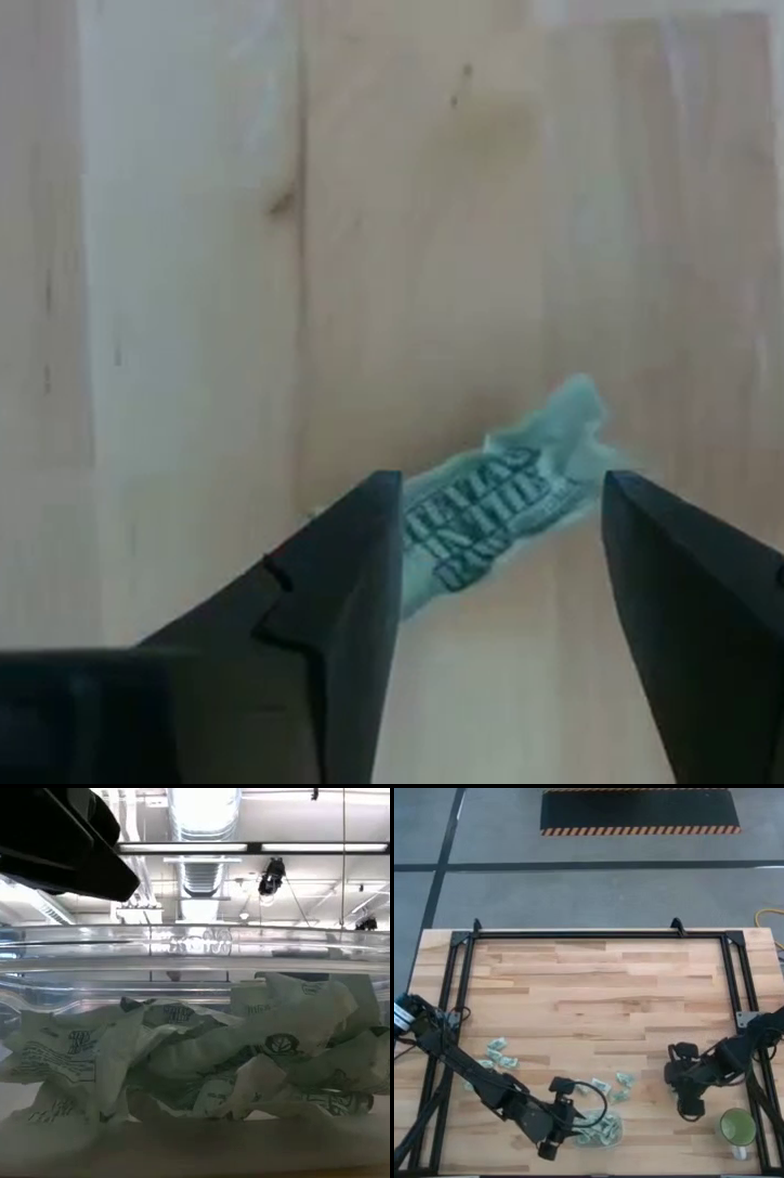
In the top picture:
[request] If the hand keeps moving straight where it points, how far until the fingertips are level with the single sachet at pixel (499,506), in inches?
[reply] 0.5 inches
